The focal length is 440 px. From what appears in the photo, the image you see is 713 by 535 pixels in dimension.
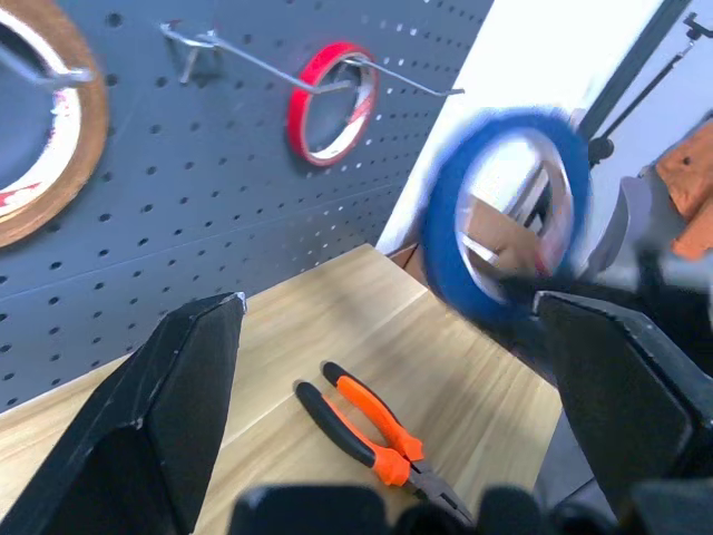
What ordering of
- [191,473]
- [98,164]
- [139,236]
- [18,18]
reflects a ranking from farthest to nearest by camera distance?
[139,236] > [98,164] > [18,18] > [191,473]

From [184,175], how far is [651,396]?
25.0 centimetres

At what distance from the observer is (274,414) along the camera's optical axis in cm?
32.7

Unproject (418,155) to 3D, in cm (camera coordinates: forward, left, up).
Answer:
(51.2, -7.4, 13.4)

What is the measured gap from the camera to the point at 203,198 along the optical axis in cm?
28.1

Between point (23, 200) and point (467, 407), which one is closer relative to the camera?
point (23, 200)

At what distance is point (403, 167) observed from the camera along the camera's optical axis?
496 mm

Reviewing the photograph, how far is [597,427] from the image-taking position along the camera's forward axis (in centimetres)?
8.1

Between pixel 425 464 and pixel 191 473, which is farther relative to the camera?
pixel 425 464

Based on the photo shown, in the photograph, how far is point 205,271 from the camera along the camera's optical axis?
33.1cm

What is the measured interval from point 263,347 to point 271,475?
0.360 feet

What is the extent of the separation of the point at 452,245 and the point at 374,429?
0.701 feet

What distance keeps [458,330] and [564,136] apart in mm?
322

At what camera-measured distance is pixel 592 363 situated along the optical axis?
8.4 centimetres

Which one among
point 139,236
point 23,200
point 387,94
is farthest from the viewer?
point 387,94

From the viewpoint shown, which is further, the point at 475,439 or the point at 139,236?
the point at 475,439

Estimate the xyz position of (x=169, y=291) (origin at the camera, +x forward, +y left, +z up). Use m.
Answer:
(0.314, 0.132, -0.015)

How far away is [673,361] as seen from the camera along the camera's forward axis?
0.069 m

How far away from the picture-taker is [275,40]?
9.65 inches

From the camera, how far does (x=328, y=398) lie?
0.354m

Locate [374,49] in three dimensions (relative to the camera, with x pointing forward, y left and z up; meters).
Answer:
(0.319, -0.015, 0.161)

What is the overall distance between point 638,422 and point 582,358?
19 millimetres

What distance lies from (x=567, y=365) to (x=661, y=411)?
27 mm
